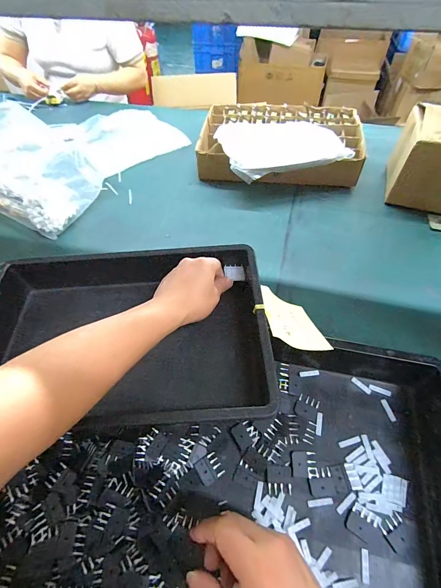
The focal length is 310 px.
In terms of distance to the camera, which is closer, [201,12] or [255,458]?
[201,12]

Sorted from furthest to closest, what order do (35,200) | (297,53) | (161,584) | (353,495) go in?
1. (297,53)
2. (35,200)
3. (353,495)
4. (161,584)

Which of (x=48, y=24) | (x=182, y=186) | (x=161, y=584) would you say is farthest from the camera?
(x=48, y=24)

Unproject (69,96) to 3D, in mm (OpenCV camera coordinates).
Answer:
(-538, -705, 1091)

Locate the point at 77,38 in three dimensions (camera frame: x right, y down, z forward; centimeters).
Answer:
(-51.1, -91.4, 109.3)

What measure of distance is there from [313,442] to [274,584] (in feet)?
0.630

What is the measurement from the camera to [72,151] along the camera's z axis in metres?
0.827

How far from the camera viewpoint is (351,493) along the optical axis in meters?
0.373

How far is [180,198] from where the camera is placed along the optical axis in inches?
29.91

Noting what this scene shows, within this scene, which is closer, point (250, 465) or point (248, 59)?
point (250, 465)

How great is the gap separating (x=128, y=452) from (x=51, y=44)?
1444mm

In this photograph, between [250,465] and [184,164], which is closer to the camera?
[250,465]

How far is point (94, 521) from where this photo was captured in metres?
0.350

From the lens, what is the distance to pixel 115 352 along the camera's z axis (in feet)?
0.943

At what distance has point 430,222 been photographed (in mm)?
665

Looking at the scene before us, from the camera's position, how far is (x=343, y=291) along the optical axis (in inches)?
22.12

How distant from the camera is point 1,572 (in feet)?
1.107

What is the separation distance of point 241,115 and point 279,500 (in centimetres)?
89.2

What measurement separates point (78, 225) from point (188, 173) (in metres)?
0.314

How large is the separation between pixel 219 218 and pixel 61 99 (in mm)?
864

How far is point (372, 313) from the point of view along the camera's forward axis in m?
0.531

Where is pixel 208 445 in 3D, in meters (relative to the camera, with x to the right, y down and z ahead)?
(-0.015, 0.202, 0.408)

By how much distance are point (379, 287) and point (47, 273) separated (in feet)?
1.892
